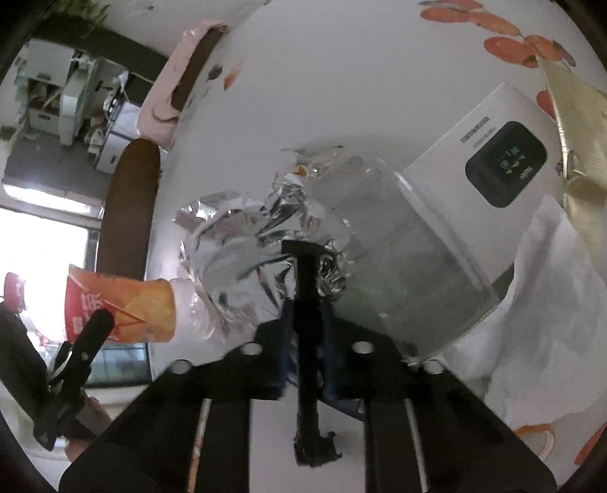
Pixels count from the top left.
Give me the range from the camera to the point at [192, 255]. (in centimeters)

Maybe 14.8 centimeters.

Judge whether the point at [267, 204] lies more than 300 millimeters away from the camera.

No

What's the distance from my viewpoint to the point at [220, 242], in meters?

I'd estimate 0.142 meters.

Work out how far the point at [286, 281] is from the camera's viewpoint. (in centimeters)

12.9 centimeters.

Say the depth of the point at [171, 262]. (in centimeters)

The camera is 27.6 centimeters from the point at [171, 262].

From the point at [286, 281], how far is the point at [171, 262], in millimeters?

I get 226 millimeters.

